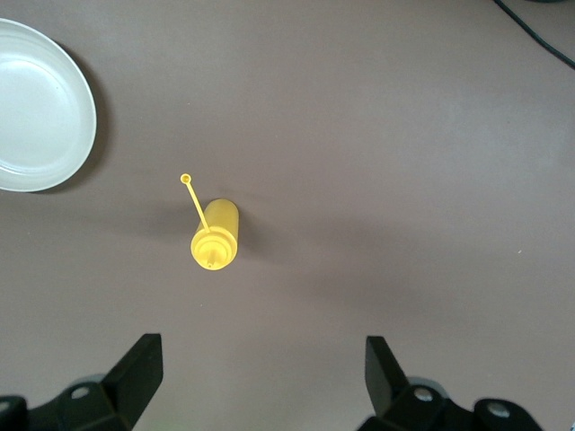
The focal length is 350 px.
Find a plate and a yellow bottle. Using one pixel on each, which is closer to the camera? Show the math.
Plate: at (47, 101), depth ≈ 43.3 cm
Yellow bottle: at (214, 241), depth ≈ 35.2 cm
Compare the depths: 35.2 < 43.3
Closer: yellow bottle
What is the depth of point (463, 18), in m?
0.46
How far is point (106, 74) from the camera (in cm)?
43.6
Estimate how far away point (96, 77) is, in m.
0.44
